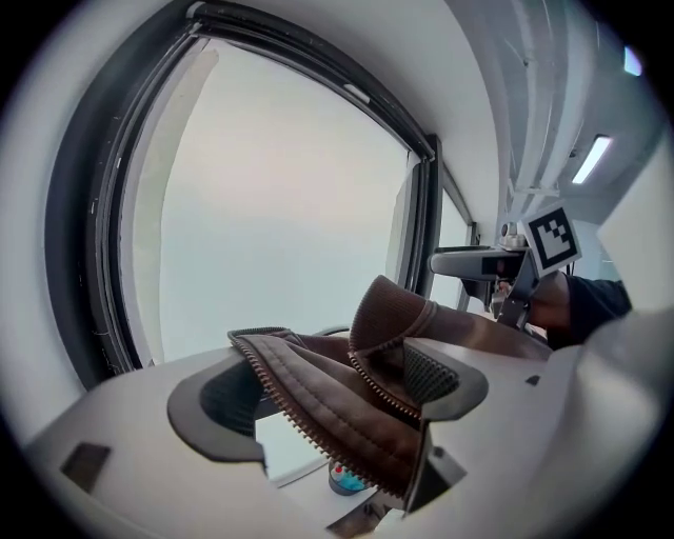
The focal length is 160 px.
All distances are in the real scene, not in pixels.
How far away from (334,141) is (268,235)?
303 millimetres

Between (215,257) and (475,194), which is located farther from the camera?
(475,194)

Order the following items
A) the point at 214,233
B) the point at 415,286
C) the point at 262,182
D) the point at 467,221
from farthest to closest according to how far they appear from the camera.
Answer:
the point at 467,221
the point at 415,286
the point at 262,182
the point at 214,233

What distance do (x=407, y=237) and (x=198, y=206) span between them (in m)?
0.638

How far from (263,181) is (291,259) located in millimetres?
175

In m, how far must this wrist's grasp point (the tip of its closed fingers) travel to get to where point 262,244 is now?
0.271

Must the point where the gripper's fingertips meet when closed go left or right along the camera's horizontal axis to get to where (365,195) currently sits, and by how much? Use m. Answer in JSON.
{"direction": "right", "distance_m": 0.085}

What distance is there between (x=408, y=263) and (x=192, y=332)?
683 millimetres

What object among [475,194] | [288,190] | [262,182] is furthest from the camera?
[475,194]

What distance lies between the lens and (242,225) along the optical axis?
27.5 cm

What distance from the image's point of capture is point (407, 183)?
0.557 meters

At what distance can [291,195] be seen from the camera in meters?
0.322

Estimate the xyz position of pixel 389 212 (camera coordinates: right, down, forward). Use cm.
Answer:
(19.4, -20.5, 54.3)

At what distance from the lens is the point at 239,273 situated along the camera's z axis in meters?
0.286

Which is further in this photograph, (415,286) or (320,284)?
(415,286)

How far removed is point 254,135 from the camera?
0.243 meters

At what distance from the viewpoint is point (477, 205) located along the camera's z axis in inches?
43.18

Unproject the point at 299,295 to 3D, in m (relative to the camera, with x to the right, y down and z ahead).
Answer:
(-0.088, 0.066, 0.381)

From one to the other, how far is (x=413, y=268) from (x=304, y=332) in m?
0.456

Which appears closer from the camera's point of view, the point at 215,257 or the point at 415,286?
the point at 215,257

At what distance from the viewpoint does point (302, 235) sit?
0.359 meters

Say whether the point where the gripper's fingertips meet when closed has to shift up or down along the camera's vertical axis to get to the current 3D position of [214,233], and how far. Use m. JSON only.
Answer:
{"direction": "up", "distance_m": 0.118}

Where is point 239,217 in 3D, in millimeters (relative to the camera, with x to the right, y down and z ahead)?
(-182, -97, 267)

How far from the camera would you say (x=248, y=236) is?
28.5 centimetres

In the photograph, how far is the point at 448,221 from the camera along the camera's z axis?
104.0cm

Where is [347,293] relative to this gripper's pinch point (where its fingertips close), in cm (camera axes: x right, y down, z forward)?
(2.7, 2.3, 37.4)

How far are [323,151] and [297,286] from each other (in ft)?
1.133
